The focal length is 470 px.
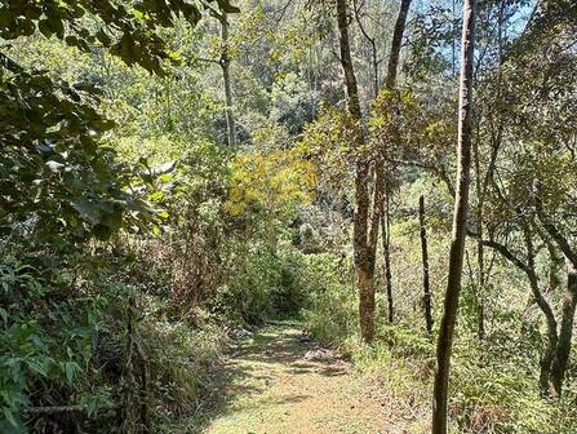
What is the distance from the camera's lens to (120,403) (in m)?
3.11

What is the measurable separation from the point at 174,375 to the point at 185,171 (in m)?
3.68

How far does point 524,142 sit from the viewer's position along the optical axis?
5.72 m

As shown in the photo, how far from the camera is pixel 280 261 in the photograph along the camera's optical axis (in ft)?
33.8

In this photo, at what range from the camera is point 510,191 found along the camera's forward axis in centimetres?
579

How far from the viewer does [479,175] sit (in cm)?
599

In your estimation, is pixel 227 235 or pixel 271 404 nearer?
pixel 271 404

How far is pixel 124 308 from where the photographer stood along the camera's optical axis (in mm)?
3083

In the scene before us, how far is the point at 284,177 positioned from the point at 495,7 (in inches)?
158

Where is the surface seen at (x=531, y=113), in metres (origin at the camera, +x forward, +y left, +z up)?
(5.49, -2.79, 1.19)

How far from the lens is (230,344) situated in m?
7.04

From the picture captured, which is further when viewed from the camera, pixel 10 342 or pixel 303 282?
pixel 303 282

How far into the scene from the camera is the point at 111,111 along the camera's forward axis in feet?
25.1

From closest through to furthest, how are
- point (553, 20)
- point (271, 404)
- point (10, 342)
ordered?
1. point (10, 342)
2. point (271, 404)
3. point (553, 20)

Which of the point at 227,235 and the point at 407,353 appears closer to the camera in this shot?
the point at 407,353

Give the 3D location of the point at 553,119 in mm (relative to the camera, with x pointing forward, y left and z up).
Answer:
(5498, -3046, 1117)

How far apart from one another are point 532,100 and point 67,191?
5.34 m

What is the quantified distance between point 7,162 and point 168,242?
5398 mm

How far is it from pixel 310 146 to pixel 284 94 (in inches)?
804

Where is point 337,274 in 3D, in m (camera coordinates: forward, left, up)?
(9.98, -1.04, -1.22)

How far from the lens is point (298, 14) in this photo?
7136 millimetres

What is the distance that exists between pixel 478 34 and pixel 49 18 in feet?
18.3

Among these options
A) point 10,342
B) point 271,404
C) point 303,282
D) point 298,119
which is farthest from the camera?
point 298,119
